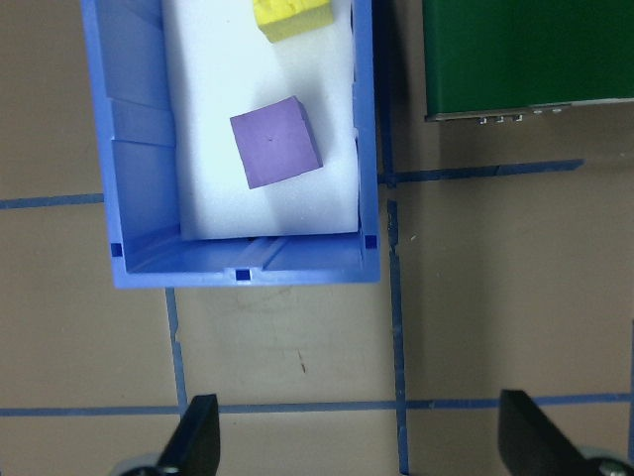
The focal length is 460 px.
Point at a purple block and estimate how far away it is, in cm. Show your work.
Position in the image: (275, 142)
Opposite edges: (264, 107), (287, 179)
Span in the image = sqrt((287 - 264)^2 + (179 - 107)^2) = 76 px
True span ≈ 5.9 cm
Depth = focal length * true span / span in the image = 460 * 5.9 / 76 = 35.7 cm
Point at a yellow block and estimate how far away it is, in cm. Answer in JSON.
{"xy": [292, 15], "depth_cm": 35.3}
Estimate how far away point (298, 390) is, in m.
0.498
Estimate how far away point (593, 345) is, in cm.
46.1
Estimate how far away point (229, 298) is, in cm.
48.9
